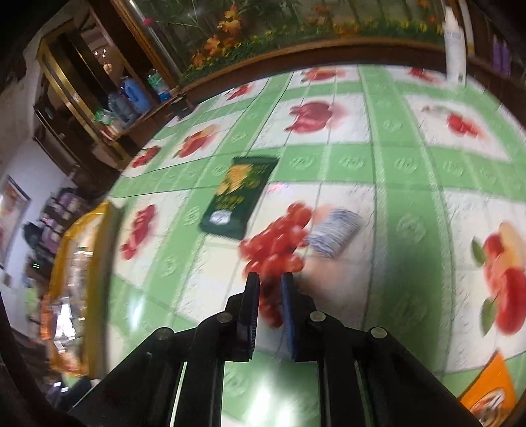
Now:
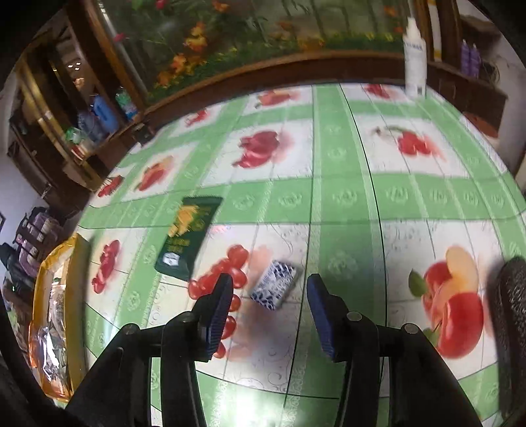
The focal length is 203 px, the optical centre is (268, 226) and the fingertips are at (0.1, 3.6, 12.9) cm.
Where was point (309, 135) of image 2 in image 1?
[362, 107]
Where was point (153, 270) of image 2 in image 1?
[196, 231]
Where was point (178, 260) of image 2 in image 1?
[229, 217]
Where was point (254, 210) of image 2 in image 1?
[315, 170]
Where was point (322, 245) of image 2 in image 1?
[389, 206]
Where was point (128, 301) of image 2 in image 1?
[163, 266]
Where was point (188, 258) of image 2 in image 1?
[241, 215]
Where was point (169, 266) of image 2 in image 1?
[217, 224]
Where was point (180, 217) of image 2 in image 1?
[231, 175]
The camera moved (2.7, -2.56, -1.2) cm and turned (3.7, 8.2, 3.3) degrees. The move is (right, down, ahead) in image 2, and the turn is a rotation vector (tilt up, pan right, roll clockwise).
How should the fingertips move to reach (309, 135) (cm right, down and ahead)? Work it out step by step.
Same point in image 1: (362, 107)
Lens distortion: too large to triangulate
Estimated depth ~ 24.6 cm
Right of the camera ~ 5.5 cm
Down from the camera ~ -12.1 cm
From the fingertips = (right, down, depth) - fingertips = (5.5, -12.1, 24.6) - (0.1, 3.6, 12.9) = (5.4, -15.7, 11.7) cm
Between the fingers? no
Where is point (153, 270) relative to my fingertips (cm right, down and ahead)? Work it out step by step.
Same point in image 1: (196, 231)
Lens distortion: too large to triangulate
Estimated depth ~ 19.0 cm
Right of the camera ~ -12.4 cm
Down from the camera ~ 4.8 cm
From the fingertips = (right, down, depth) - fingertips = (-12.4, 4.8, 19.0) - (0.1, 3.6, 12.9) = (-12.5, 1.2, 6.1) cm
Between the fingers? no
